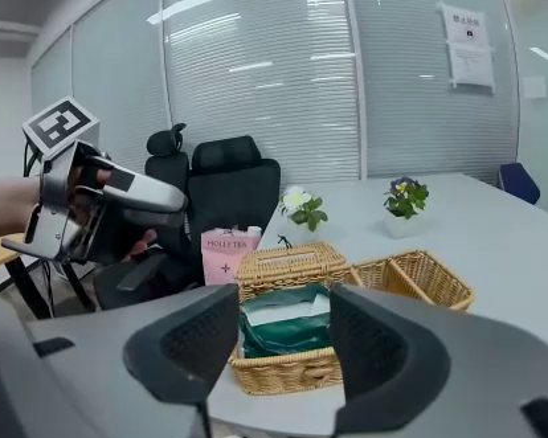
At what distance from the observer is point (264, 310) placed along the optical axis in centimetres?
27.6

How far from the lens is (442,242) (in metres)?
0.410

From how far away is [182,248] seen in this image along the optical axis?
0.893 metres

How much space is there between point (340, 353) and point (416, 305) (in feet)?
0.174

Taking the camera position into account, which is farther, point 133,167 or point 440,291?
point 133,167

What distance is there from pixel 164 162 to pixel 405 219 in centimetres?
105.5

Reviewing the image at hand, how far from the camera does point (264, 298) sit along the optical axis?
0.898 ft

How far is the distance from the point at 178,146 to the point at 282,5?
932 mm

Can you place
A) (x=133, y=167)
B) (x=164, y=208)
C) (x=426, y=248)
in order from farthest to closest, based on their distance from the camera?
(x=133, y=167)
(x=426, y=248)
(x=164, y=208)

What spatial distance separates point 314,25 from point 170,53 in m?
0.864

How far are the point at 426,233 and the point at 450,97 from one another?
90.6 cm

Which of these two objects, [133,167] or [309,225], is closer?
[309,225]

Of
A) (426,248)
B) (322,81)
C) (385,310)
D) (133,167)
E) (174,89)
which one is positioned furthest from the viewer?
(133,167)

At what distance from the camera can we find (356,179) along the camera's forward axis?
39.85 inches

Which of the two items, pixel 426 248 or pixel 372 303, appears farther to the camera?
pixel 426 248

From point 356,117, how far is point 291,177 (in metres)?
0.472

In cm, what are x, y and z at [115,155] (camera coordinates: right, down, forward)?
(-121.0, -43.9, 125.0)

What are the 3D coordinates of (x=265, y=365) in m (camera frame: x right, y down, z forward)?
(-0.010, 0.151, 0.187)

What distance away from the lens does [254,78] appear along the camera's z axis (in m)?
0.882

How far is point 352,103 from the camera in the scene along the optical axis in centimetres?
85.7

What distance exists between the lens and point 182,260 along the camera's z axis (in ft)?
2.942

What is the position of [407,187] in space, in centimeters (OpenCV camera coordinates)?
(31.4, -6.7, 41.3)

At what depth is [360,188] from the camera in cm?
86.2
